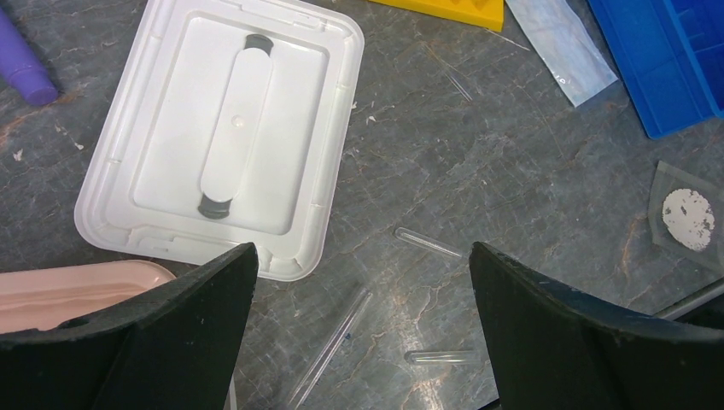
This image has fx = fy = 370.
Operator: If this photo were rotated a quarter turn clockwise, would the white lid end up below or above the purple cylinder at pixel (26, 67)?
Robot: below
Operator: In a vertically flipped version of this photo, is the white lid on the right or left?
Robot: left
